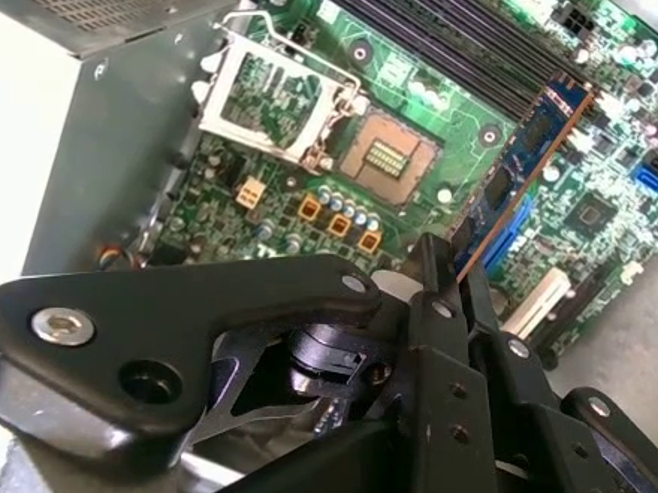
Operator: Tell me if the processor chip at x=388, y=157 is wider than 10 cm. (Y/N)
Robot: N
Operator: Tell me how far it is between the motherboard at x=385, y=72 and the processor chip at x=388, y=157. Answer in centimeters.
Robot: It's about 4.2 cm.
